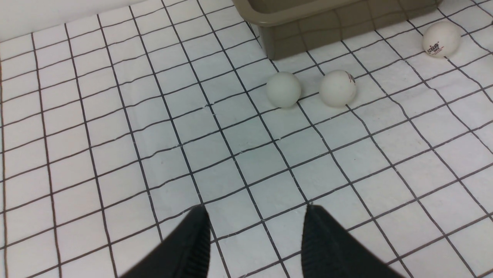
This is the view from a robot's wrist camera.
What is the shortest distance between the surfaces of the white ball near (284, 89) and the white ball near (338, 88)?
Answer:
about 2 cm
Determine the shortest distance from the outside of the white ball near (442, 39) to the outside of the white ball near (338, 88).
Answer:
about 13 cm
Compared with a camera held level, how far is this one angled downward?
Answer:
about 57°
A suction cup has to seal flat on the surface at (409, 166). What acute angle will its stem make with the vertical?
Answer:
about 0°
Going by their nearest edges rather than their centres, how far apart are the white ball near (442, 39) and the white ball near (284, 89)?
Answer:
about 17 cm
